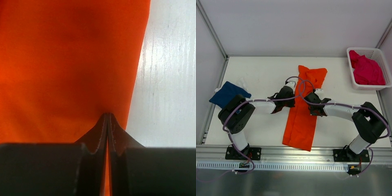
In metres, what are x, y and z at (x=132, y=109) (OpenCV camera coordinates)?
(0.033, 0.011, 0.153)

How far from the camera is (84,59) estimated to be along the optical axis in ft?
0.44

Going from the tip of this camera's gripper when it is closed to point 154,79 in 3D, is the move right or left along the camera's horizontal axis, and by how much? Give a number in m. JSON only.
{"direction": "right", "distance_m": 0.043}

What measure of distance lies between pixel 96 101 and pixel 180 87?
0.08m

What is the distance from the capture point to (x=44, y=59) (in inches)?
5.38

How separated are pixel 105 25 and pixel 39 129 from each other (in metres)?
0.11

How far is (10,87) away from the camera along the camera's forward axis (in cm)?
14.5

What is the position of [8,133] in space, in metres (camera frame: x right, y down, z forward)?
(-0.087, 0.035, 0.158)

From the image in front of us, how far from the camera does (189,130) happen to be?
0.511 feet

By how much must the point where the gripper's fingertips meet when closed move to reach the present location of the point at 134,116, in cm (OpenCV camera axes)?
(2.8, -0.1, 0.6)

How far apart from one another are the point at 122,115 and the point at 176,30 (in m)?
0.09

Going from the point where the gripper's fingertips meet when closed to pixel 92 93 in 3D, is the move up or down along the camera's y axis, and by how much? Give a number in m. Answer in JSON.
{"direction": "up", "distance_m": 0.023}

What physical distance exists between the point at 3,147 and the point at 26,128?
0.13 metres

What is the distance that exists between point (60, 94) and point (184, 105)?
0.386ft

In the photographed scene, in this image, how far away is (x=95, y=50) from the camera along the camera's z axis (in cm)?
13.2

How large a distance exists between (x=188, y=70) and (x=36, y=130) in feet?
0.50

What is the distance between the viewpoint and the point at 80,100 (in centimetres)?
14.6

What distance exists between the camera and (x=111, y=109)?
0.15 m

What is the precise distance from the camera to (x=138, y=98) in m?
0.15

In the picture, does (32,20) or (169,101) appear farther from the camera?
(169,101)

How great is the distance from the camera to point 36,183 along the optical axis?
29mm

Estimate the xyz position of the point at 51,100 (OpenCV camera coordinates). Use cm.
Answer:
(-4.2, 0.2, 14.7)

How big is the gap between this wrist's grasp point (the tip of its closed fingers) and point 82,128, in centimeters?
2.5

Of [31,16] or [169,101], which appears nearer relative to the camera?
[31,16]

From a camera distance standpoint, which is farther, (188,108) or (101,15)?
(188,108)
